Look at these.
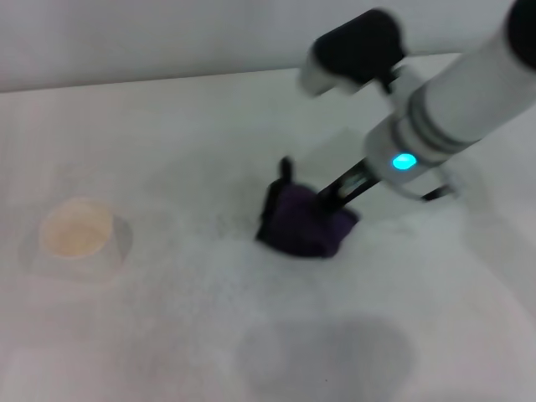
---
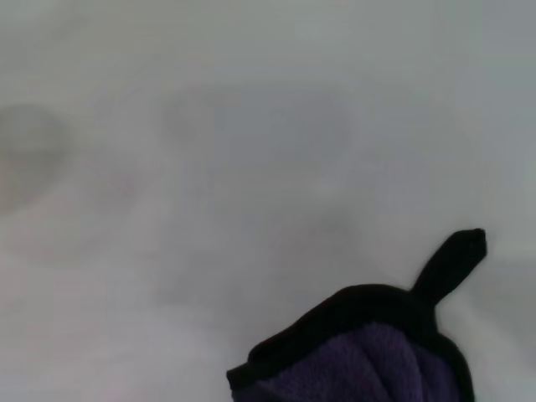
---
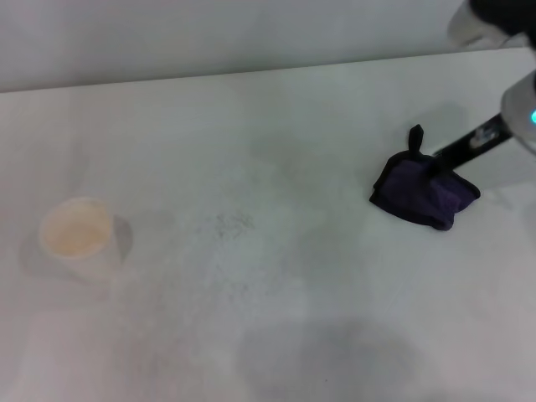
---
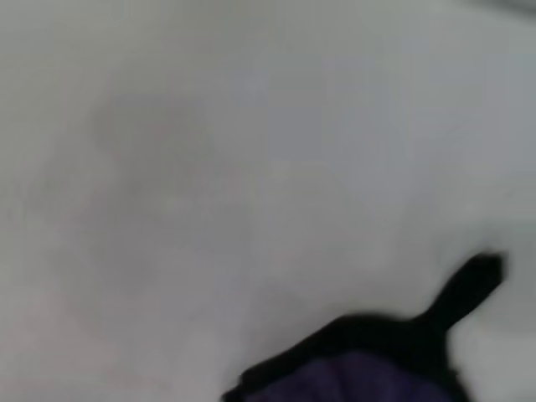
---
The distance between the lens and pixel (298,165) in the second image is 10.4 in.
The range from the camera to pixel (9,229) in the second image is 10.1 in.
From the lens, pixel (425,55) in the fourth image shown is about 11.3 in away.
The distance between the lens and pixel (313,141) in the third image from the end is 10.6 in.
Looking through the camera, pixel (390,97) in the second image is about 10.7 in away.
